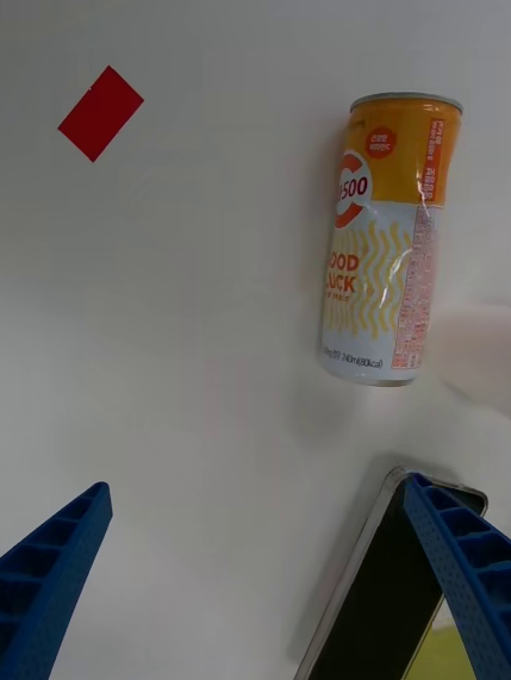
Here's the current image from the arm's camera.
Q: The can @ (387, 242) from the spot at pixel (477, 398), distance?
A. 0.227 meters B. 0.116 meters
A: B
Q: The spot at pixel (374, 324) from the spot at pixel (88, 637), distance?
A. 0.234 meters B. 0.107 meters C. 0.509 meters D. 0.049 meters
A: A
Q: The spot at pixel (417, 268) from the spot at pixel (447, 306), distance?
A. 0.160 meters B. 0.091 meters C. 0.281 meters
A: B
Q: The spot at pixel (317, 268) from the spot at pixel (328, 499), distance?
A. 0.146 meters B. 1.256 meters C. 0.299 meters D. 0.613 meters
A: A
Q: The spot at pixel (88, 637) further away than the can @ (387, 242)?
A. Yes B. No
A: A
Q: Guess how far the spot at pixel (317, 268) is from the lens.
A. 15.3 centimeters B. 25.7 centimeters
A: B
